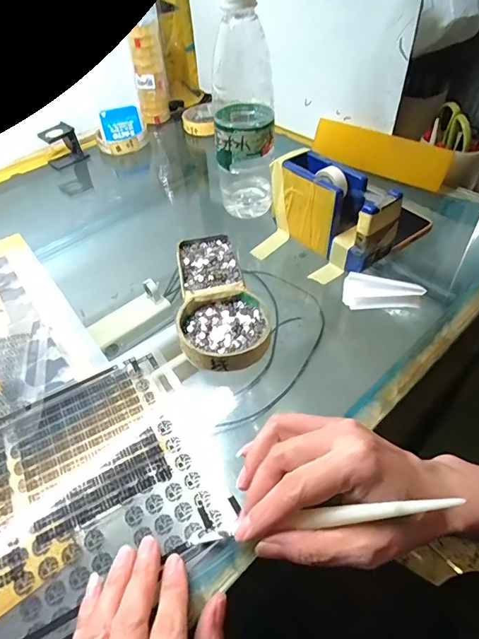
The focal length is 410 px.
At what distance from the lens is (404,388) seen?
335mm

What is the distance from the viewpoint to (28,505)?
27.2 centimetres

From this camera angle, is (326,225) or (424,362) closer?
(424,362)

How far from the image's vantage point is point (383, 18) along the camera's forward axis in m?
0.451

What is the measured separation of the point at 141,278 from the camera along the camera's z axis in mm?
691

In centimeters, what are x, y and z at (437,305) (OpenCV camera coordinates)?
(29.0, -2.2, 60.8)

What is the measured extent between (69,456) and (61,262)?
549mm

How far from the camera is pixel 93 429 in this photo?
30.7 cm

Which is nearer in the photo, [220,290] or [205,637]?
[205,637]

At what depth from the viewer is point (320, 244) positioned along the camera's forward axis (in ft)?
1.428

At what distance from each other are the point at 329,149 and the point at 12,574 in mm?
582

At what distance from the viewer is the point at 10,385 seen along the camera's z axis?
34.2 cm

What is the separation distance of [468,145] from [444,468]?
0.430 m

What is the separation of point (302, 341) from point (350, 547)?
1.215ft

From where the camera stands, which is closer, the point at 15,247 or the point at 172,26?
the point at 15,247

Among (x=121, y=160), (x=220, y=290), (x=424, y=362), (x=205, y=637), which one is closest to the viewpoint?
(x=205, y=637)

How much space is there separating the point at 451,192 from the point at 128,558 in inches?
20.93

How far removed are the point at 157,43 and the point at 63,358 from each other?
0.556 meters

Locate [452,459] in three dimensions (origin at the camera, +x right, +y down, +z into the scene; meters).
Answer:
(0.141, 0.093, 0.279)

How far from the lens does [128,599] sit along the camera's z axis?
0.220 m

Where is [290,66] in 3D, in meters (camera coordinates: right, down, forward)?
(0.074, -0.367, 0.586)

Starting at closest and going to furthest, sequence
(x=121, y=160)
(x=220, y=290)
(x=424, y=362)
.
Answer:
(x=424, y=362), (x=220, y=290), (x=121, y=160)

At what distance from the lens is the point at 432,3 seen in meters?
0.465
